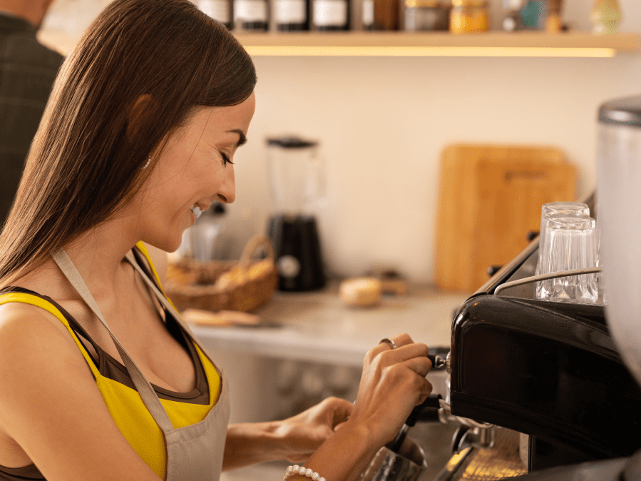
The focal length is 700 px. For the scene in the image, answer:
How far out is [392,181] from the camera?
2.30m

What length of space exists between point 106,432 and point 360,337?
1184 millimetres

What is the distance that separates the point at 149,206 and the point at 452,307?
1.41 m

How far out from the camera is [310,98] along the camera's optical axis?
2.34 m

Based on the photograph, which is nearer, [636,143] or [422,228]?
[636,143]

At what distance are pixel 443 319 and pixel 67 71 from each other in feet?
4.60

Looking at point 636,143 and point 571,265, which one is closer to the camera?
point 636,143

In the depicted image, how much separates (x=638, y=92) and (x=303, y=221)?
3.42 feet

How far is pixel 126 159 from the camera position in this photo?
2.53 feet

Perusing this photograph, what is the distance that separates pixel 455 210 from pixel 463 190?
7cm

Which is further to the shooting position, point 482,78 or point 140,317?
point 482,78

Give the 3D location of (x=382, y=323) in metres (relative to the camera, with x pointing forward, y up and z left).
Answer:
(1.97, -0.23, -0.17)

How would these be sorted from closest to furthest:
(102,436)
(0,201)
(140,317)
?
(102,436)
(140,317)
(0,201)

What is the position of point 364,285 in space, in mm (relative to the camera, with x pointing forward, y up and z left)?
(2094, -135, -132)

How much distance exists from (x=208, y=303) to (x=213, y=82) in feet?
4.20

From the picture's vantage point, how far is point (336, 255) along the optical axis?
241 centimetres

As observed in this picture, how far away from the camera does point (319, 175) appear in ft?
7.57

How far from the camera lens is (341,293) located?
7.30ft

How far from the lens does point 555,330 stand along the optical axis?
65cm

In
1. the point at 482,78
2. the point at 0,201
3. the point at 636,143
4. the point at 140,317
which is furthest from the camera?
the point at 482,78

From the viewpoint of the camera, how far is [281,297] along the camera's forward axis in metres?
2.26

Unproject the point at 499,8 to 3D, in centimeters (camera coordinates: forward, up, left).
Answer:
(204, 67, -52)

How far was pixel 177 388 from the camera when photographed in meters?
0.96
